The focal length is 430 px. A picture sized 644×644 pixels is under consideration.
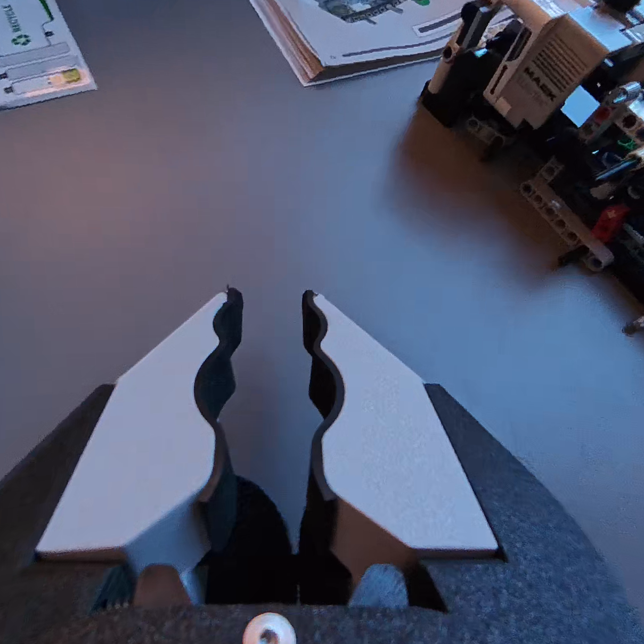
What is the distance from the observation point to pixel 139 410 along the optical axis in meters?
0.083

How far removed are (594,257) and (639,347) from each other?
0.044 meters

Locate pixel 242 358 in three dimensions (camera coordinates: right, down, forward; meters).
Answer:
(-0.033, 0.015, 0.165)

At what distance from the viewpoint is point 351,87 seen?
243mm

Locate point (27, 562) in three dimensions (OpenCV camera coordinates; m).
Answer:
(-0.043, 0.035, 0.055)

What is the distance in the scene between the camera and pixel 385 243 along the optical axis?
0.664ft

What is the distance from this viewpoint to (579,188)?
21.6 centimetres

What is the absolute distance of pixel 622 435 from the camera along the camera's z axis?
183 mm

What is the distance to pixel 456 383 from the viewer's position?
0.179 metres

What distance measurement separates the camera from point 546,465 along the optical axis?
0.562ft

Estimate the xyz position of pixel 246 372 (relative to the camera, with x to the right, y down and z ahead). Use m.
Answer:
(-0.031, 0.020, 0.163)

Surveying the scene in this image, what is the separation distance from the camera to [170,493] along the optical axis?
0.221ft

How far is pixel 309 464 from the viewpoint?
6.06 inches
